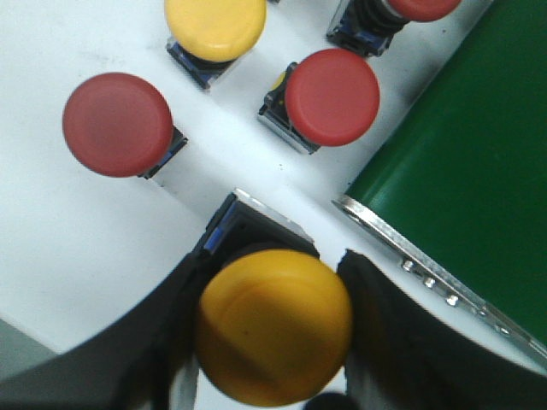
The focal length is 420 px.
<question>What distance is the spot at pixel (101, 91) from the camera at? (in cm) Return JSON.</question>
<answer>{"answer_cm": 15.1}</answer>
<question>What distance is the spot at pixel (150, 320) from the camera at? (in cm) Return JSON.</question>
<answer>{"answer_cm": 8.2}</answer>
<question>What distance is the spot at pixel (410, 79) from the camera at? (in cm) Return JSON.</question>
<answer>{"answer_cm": 24.3}</answer>
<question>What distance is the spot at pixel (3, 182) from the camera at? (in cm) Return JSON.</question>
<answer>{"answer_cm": 21.6}</answer>
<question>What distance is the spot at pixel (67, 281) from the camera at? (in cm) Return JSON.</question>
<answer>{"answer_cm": 22.4}</answer>
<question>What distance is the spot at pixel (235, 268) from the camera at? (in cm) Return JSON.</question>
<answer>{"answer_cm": 9.9}</answer>
